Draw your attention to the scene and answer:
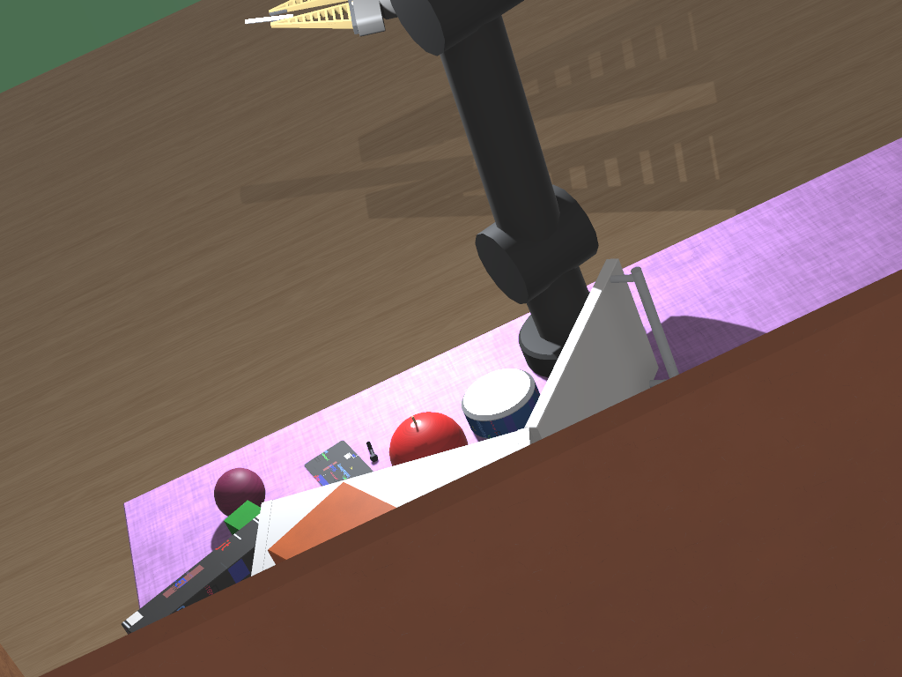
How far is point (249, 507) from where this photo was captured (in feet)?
6.014

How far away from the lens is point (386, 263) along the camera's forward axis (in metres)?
4.065

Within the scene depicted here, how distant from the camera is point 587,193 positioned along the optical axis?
3.989m

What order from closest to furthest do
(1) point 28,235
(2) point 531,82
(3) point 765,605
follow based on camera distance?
(3) point 765,605 < (2) point 531,82 < (1) point 28,235

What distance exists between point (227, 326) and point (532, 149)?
2456mm

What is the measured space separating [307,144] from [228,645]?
12.614 feet

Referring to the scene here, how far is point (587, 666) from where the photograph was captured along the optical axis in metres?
1.045

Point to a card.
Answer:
(336, 464)

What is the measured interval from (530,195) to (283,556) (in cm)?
48.3

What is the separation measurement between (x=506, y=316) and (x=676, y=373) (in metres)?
1.931

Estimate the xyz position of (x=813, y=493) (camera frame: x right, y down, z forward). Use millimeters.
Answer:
(219, 94, 1022)

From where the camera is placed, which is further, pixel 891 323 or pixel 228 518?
pixel 228 518

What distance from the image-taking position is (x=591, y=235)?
1.812 m

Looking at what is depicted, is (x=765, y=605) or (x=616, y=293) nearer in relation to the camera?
(x=765, y=605)

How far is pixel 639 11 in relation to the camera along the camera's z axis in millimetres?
4649

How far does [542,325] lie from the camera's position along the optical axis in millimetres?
1866

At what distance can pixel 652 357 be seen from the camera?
1.811 metres

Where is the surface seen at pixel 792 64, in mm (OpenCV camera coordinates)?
(833, -667, 4123)
